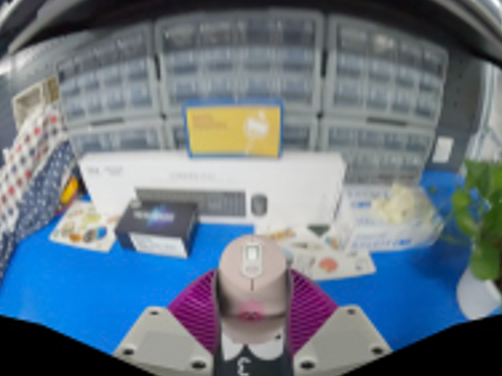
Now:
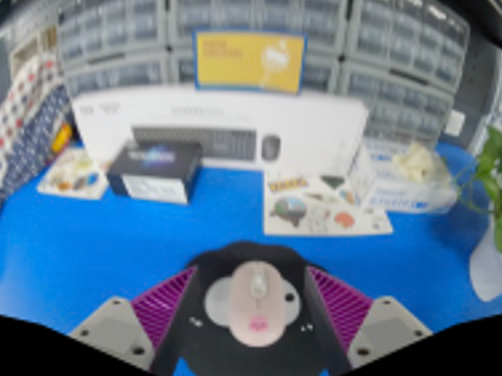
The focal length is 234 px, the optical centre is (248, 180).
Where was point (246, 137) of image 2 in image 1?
[237, 197]
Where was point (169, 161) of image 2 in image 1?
[170, 220]
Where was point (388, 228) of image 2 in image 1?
[371, 267]
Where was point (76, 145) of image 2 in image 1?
[83, 199]
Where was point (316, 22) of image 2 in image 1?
[294, 84]
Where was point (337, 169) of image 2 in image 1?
[322, 217]
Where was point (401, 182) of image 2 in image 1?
[380, 226]
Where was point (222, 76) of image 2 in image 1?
[211, 145]
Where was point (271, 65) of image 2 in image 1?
[252, 134]
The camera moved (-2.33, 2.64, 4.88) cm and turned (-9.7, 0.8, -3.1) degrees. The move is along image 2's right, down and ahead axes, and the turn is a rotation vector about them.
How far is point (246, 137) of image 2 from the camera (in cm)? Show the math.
Same point in image 1: (237, 197)
Lens distortion: small
Without the rotation = (237, 197) rotated by (9.7, -0.8, 3.1) degrees = (234, 157)
Disparity in y = 157 − 137 = 20 px
Pixels from centre = 157 − 180 = -23 px
Depth = (focal length × move down − pixels from centre × move ahead) ÷ disparity = (234 × 2.64 − (-23) × 4.88) ÷ 20 = (617.76 − (-112.24)) ÷ 20 = 730 ÷ 20 = 36.5 cm
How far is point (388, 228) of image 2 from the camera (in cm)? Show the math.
Same point in image 1: (371, 267)
Lens distortion: too large to triangulate
Depth by eye ≈ 32.4 cm
